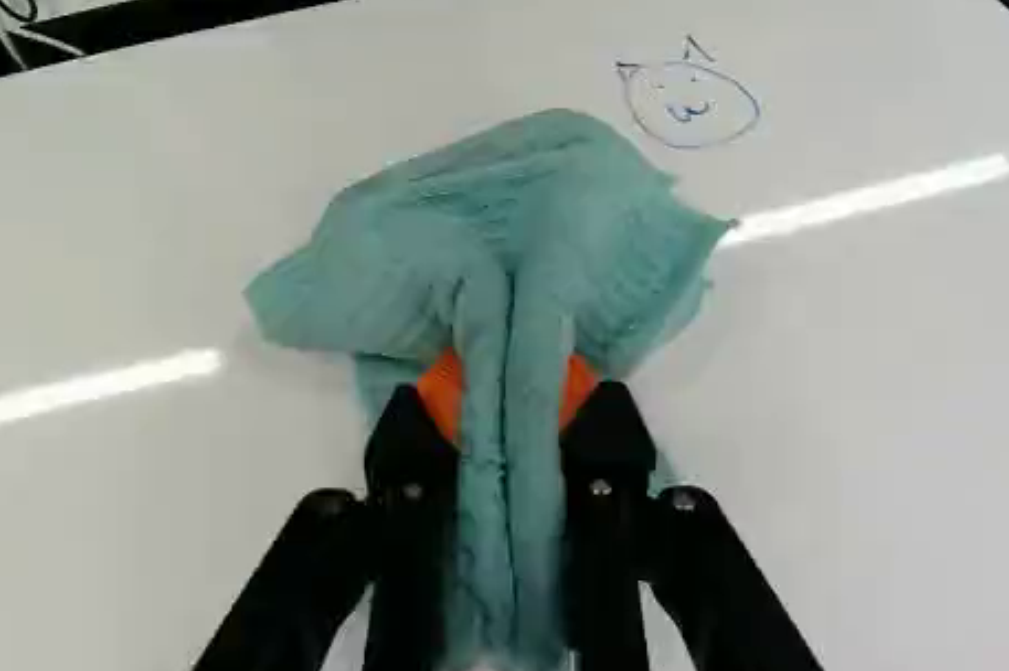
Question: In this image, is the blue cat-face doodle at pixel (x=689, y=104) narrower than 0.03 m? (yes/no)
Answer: No.

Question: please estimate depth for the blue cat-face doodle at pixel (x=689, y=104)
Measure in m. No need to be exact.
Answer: About 0.26 m.

